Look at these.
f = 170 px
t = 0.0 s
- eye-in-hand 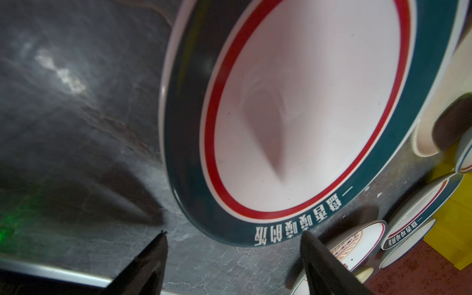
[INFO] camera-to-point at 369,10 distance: 0.077 m
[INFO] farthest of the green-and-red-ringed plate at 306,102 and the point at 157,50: The green-and-red-ringed plate at 306,102
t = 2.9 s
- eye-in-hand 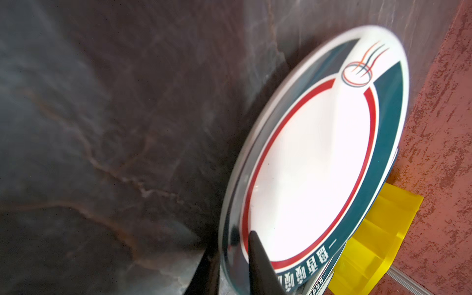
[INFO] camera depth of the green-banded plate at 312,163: 0.116 m
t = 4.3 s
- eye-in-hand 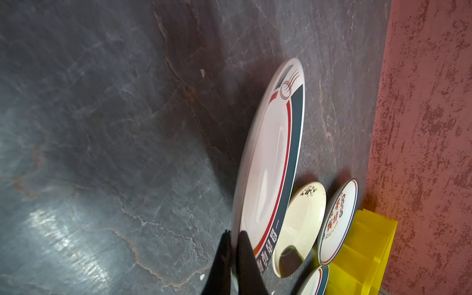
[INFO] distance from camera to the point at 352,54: 0.293 m
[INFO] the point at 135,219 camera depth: 0.121 m
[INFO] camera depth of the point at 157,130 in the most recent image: 0.118 m
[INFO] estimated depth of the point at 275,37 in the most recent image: 0.170 m
